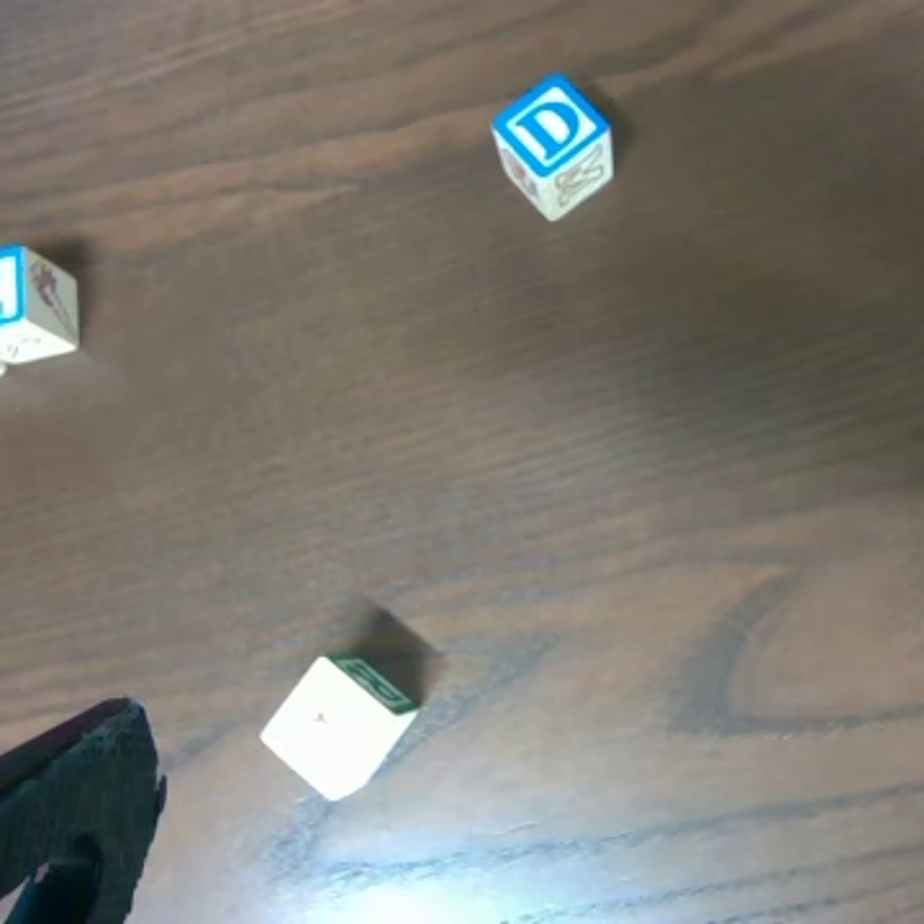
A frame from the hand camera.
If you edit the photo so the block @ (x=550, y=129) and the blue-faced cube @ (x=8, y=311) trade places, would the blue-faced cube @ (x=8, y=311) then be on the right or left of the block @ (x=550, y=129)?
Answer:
Right.
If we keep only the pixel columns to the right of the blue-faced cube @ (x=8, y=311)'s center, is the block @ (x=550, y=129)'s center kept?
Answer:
Yes.
